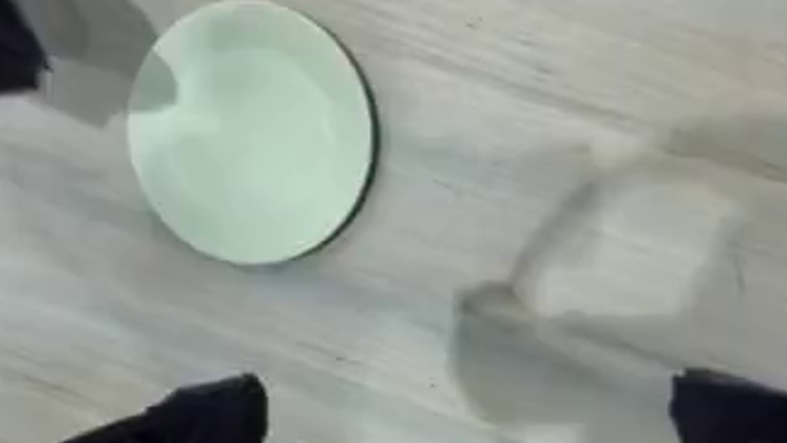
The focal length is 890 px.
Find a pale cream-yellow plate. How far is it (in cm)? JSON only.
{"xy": [249, 105], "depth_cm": 39.6}
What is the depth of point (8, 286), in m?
0.440
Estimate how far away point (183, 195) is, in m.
0.412
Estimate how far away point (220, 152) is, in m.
0.403
